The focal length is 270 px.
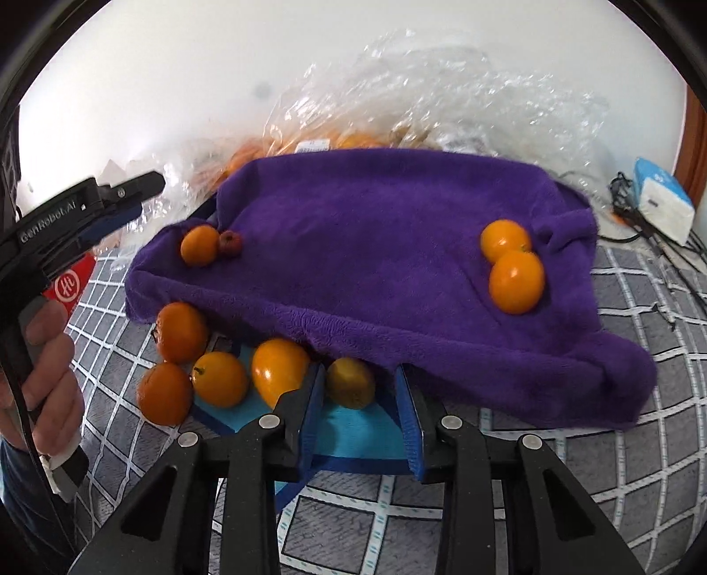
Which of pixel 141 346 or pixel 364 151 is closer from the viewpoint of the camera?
pixel 141 346

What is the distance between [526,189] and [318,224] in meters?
0.189

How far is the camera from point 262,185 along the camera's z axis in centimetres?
28.8

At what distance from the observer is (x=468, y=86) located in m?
0.232

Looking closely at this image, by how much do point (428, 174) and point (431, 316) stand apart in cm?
15.7

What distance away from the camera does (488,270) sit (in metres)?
0.162

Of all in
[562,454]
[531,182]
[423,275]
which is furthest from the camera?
[531,182]

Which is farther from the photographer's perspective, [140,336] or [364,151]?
[364,151]

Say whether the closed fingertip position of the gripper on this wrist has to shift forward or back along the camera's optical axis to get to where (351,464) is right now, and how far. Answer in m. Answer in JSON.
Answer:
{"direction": "back", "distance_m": 0.018}

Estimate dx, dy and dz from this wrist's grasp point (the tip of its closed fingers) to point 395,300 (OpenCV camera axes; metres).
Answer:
(0.021, -0.037, 0.032)

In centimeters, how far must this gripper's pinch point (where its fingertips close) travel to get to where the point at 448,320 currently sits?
5.7

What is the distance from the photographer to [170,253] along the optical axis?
20.7cm

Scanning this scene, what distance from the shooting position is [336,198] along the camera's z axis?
249mm

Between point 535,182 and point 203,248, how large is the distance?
0.294 m

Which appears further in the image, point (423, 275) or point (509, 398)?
point (423, 275)

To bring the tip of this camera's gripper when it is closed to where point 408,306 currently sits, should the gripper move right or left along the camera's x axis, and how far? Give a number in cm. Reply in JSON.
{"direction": "right", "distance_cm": 2.8}

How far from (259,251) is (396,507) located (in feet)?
0.674

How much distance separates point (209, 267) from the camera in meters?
0.213

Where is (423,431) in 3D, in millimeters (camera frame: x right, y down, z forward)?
(19, 37, 70)

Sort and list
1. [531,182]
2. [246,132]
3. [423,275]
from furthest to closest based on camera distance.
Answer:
[246,132] → [531,182] → [423,275]

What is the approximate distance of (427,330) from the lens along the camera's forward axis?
14.4cm

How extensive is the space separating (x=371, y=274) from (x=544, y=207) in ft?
0.479

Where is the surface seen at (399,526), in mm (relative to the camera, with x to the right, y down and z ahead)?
(18, 98, 88)

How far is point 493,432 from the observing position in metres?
0.107

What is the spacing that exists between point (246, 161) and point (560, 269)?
0.385 metres

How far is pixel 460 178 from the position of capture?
8.78 inches

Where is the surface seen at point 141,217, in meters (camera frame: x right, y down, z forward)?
(-0.308, -0.120, 0.284)
